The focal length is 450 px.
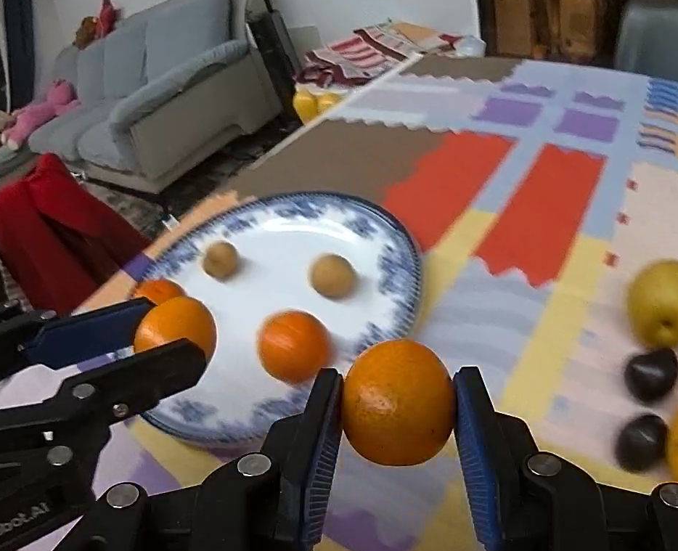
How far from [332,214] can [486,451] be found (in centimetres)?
26.9

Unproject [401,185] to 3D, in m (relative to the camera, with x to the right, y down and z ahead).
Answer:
(0.050, -0.074, 0.362)

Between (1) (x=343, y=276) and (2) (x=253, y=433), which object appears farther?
(1) (x=343, y=276)

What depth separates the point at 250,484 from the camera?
0.241ft

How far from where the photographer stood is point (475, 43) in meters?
1.088

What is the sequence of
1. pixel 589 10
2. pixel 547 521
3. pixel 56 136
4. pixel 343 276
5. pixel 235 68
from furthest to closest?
pixel 56 136 → pixel 235 68 → pixel 589 10 → pixel 343 276 → pixel 547 521

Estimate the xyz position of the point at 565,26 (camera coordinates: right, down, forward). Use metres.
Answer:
(0.623, -0.713, 1.011)

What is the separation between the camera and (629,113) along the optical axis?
0.379 m

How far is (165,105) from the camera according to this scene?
162.5 centimetres

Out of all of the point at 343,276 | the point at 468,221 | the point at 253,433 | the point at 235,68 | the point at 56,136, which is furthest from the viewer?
the point at 56,136

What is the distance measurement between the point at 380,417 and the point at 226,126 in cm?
206.1

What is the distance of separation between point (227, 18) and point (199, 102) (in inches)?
19.88

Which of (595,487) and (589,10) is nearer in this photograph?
(595,487)

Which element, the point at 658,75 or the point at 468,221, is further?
the point at 658,75

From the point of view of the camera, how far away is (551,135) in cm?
37.1

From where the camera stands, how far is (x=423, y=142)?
1.338 feet

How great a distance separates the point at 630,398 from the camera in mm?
180

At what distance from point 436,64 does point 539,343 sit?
498 mm

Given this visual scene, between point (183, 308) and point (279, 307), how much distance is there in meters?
0.122

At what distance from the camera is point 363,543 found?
17.0 cm

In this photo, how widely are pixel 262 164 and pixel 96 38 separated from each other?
11.087 feet

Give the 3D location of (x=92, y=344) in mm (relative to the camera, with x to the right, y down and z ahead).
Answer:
(-100, 28, 160)

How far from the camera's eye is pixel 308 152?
443 millimetres
